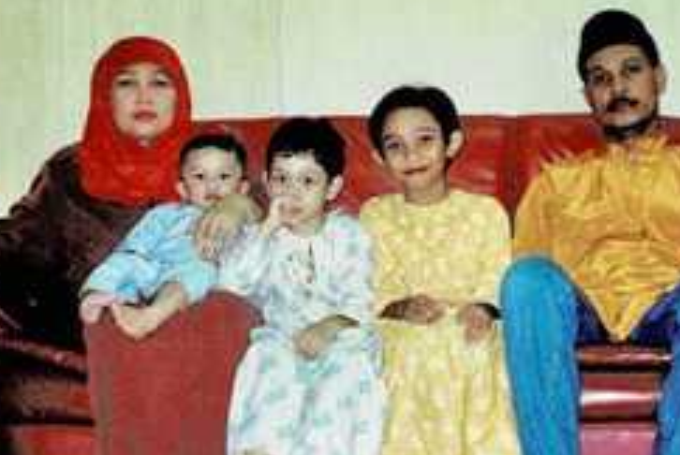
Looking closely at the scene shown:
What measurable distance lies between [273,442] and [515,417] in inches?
19.4

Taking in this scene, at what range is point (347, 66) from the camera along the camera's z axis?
4.07m

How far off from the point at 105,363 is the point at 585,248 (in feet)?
3.68

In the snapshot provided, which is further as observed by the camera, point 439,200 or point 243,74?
point 243,74

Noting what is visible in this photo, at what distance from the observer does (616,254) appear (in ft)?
10.4

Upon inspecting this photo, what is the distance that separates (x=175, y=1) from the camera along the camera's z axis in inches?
161

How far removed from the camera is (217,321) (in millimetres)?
2878

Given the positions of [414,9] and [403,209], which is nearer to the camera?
[403,209]

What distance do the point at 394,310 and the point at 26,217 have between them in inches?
38.3

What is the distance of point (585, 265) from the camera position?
3.17 meters

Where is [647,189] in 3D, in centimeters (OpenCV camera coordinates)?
(71, -9, 322)

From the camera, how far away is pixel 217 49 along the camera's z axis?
4086 mm

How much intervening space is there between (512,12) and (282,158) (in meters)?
1.22

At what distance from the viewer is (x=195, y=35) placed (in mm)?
4082

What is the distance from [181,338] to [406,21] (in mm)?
1542

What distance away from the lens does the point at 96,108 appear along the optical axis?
11.6 feet

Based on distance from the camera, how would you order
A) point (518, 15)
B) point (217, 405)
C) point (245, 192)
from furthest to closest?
1. point (518, 15)
2. point (245, 192)
3. point (217, 405)

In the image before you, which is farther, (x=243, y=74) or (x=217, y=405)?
(x=243, y=74)

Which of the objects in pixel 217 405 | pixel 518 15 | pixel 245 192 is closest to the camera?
pixel 217 405

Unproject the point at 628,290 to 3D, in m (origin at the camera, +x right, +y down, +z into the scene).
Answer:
(0.64, 0.14, 3.08)

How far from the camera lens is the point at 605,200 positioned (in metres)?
3.25

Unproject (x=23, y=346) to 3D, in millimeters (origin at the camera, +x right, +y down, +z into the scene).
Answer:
(-681, 257, 3015)

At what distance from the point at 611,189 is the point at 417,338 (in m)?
0.67
